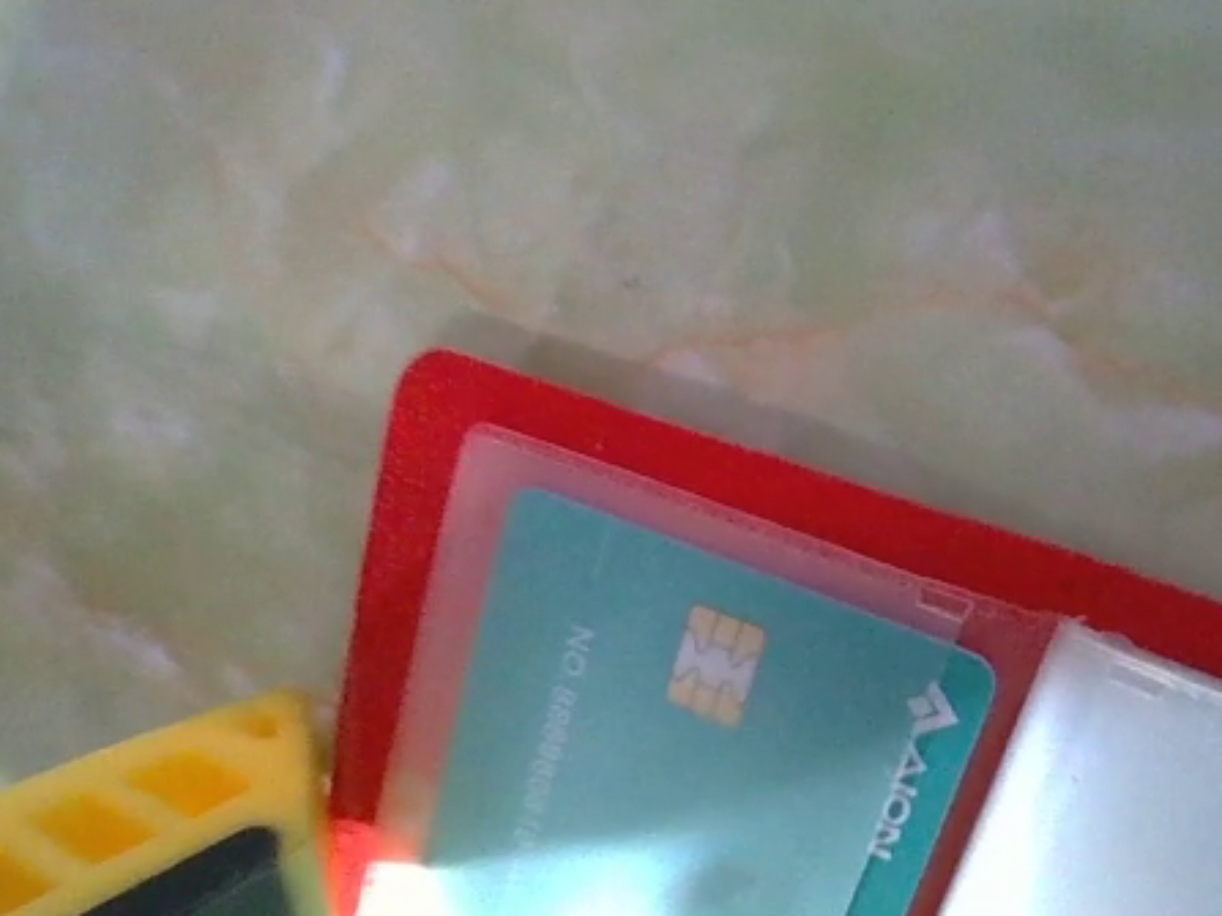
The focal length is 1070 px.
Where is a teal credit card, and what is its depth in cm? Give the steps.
Location: (701, 775)
Edge pixels: (455, 735), (909, 903)
Size in pixels = √((909 − 455)² + (903 − 735)²) = 484 px
True size ≈ 5.6 cm
Depth = focal length × true size / size in pixels = 1070 × 5.6 / 484 = 12.4 cm
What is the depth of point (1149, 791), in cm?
9.9
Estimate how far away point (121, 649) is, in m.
0.15
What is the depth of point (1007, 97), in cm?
9.8
